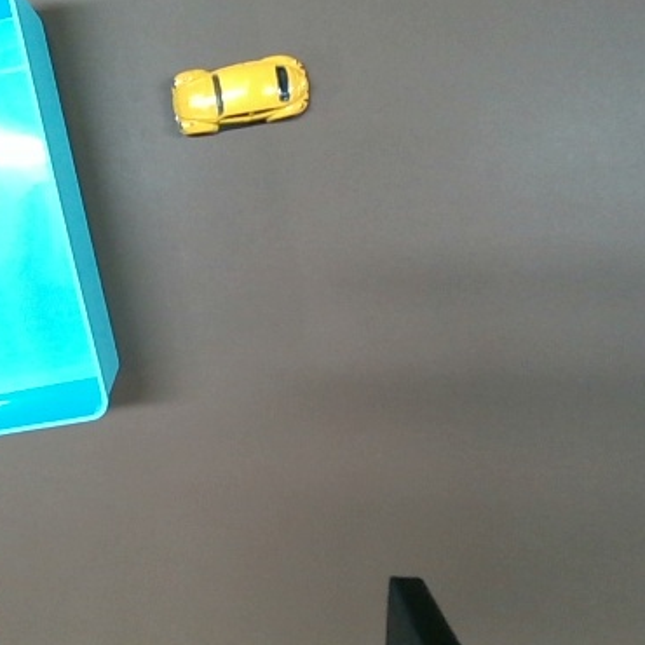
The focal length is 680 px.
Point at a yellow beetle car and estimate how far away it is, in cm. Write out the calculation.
Location: (267, 89)
Edge pixels: (175, 106), (307, 83)
Size in pixels = sqrt((307 - 175)^2 + (106 - 83)^2) = 134 px
Actual size: about 10.4 cm
Distance from the camera = focal length * actual size / size in pixels = 680 * 10.4 / 134 = 52.8 cm
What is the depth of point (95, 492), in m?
0.623
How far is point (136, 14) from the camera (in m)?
0.531
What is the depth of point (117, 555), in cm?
63.7
